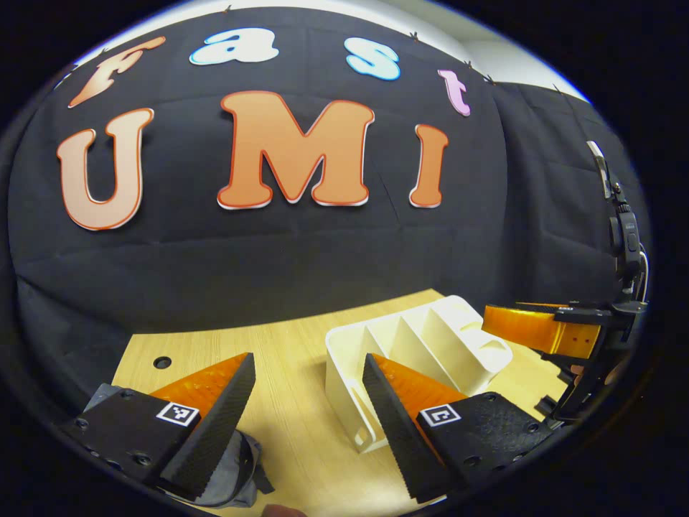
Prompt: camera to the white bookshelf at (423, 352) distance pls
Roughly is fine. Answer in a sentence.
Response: Measured from the camera, the white bookshelf at (423, 352) is 36 centimeters away.

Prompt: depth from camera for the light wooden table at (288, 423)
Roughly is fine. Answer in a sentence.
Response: The distance between the lens and the light wooden table at (288, 423) is 32 centimeters.

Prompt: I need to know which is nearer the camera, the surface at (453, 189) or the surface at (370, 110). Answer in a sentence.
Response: Of the surface at (453, 189) and the surface at (370, 110), the shallower in depth is the surface at (370, 110).

